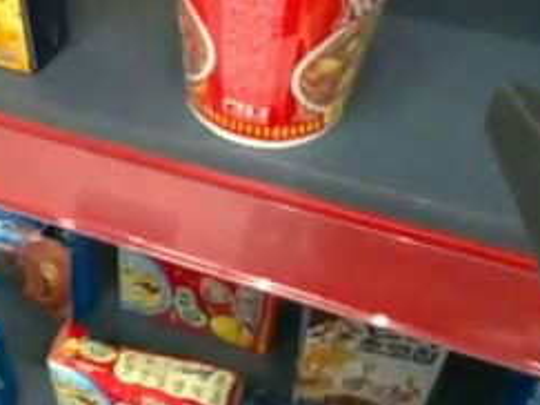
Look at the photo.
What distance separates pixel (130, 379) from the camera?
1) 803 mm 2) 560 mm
2
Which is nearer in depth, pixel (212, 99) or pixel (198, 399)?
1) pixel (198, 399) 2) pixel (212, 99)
2
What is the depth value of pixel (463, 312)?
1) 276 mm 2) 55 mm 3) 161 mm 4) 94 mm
1
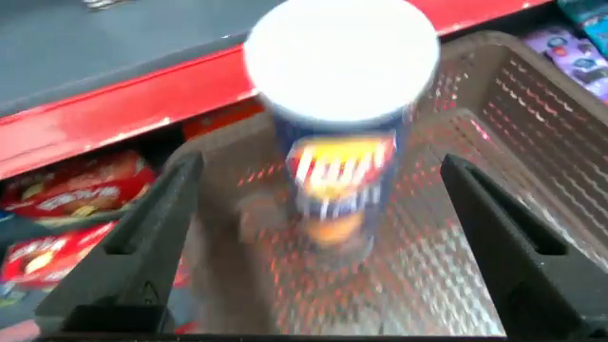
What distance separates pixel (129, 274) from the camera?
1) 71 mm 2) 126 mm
1
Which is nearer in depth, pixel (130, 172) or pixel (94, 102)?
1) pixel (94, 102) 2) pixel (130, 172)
1
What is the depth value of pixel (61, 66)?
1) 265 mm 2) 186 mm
1
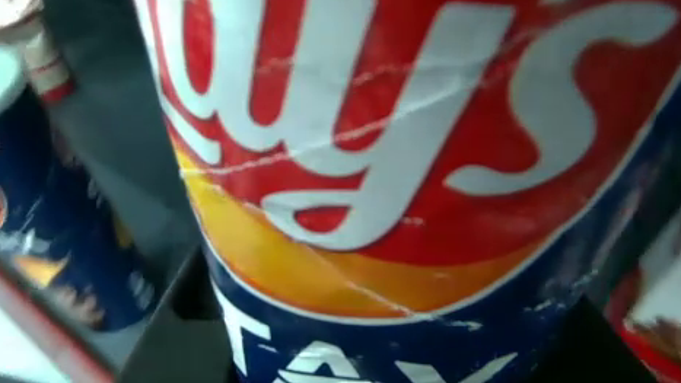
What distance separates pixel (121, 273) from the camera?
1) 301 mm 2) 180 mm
1
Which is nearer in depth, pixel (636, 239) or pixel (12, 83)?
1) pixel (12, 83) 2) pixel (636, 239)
1
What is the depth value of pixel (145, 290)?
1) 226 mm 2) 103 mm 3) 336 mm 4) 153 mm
3
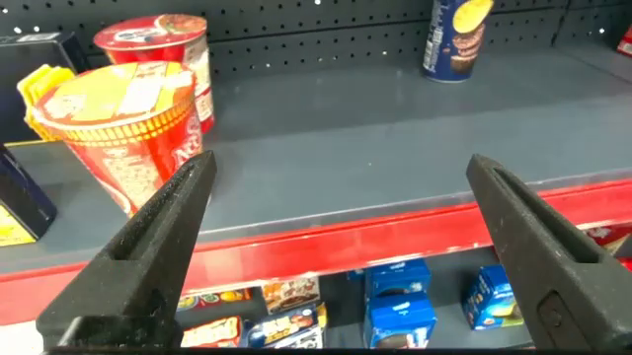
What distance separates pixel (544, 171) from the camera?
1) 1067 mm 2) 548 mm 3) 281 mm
3
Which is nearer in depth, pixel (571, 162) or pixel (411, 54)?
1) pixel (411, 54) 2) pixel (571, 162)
2
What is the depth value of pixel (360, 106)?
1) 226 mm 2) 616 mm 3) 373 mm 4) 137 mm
3
